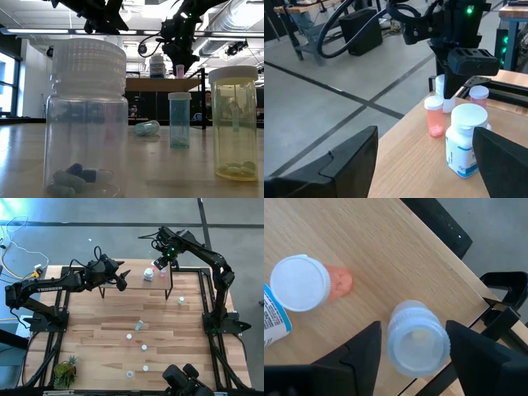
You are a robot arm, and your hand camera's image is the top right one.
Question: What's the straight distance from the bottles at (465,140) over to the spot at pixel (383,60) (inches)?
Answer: roughly 115.8 inches

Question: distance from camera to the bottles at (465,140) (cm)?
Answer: roughly 22.5 centimetres

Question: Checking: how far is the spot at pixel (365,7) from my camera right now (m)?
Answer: roughly 3.850 metres

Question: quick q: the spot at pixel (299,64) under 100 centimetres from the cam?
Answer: no

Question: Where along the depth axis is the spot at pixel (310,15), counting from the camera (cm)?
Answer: roughly 339.8 centimetres

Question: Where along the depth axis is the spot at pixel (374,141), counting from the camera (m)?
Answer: roughly 0.099 metres

